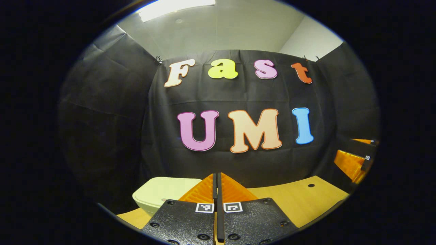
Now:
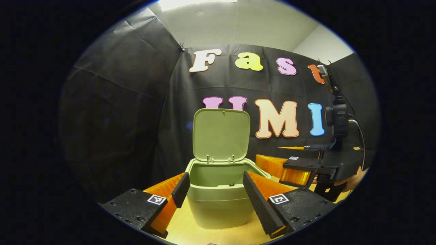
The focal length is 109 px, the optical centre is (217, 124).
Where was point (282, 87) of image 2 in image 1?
[261, 94]
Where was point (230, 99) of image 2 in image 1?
[202, 114]
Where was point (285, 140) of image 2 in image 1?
[266, 152]
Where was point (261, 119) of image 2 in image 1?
[236, 133]
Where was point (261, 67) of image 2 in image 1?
[235, 74]
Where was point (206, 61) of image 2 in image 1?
[180, 74]
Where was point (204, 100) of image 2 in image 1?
[178, 117]
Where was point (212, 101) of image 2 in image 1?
[185, 117]
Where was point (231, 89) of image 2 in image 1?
[203, 103]
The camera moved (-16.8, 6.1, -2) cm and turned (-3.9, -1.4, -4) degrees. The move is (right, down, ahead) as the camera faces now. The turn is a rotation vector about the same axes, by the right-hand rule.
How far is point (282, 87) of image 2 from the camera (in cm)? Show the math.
Match in image 1: (261, 94)
Lens distortion: too large to triangulate
Depth ≈ 68.8 cm
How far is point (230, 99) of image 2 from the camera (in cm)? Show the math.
Match in image 1: (202, 114)
Lens distortion: too large to triangulate
Depth ≈ 74.3 cm
